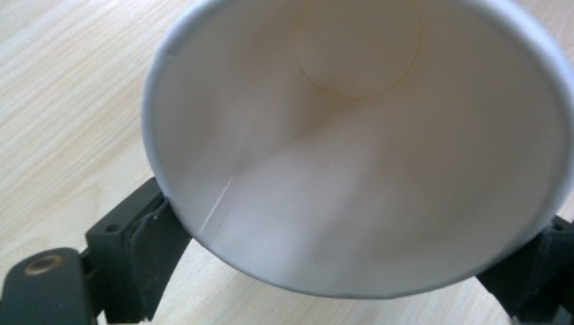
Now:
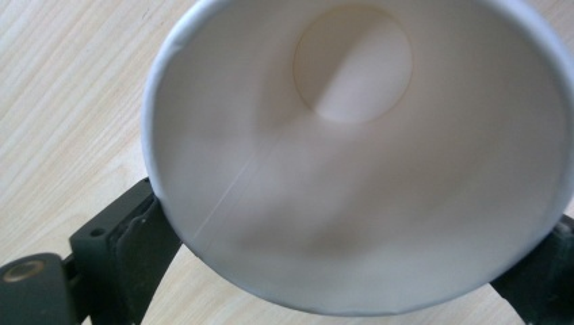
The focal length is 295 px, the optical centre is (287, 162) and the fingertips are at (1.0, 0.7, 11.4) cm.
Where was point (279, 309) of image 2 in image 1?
out of view
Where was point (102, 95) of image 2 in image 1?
[88, 122]
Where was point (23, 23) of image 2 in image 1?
[24, 70]
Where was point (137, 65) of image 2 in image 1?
[126, 96]
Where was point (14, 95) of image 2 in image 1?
[2, 121]
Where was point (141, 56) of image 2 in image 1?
[131, 89]
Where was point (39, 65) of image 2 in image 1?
[33, 98]
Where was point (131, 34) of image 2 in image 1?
[124, 74]
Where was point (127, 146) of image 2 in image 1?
[105, 165]
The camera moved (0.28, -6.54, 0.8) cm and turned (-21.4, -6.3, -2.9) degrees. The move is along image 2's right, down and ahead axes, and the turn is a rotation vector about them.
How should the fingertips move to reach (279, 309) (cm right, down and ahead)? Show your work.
Same point in image 1: out of view, so can't triangulate
Depth by eye ≈ 19.4 cm
Right of the camera = (x - centre x) · depth / focal length = (279 - 287) · 19.4 / 295 = -0.5 cm
Down from the camera = (y - centre y) · depth / focal length = (309 - 162) · 19.4 / 295 = 9.7 cm
From the fingertips = (right, down, depth) - fingertips = (-0.5, 9.7, 19.4) - (1.0, 0.7, 11.4) = (-1.5, 9.0, 8.0) cm
Would the fingertips close on that exact spot? no
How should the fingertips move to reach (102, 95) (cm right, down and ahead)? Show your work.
Same point in image 1: (88, 122)
Lens distortion: small
With the camera's turn undone = (88, 122) rotated by (21.4, 6.3, 2.9) degrees = (115, -5)
Shift in y = -5 - 95 = -100 px
Pixels from centre = -5 - 162 = -167 px
Depth = (focal length · move down - pixels from centre · move ahead) / shift = (295 · (-6.54) - (-167) · 0.8) / (-100) = (-1929.3 - (-133.6)) / (-100) = -1795.7 / (-100) = 18.0 cm
Right of the camera ≈ -11.4 cm
Down from the camera ≈ -4.2 cm
From the fingertips = (right, down, depth) - fingertips = (-11.4, -4.2, 18.0) - (1.0, 0.7, 11.4) = (-12.4, -4.9, 6.6) cm
Would the fingertips close on that exact spot? no
